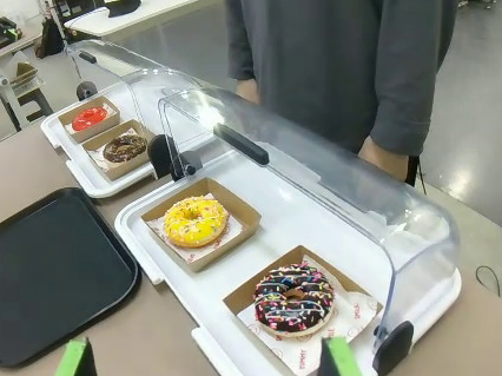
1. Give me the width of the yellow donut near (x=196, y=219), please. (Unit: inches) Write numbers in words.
Three inches
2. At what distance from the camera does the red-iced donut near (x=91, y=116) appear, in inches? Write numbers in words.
Thirty-eight inches
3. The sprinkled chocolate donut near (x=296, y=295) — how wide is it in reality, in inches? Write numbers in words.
Three inches
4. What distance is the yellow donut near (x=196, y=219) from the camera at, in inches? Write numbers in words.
Twenty-four inches
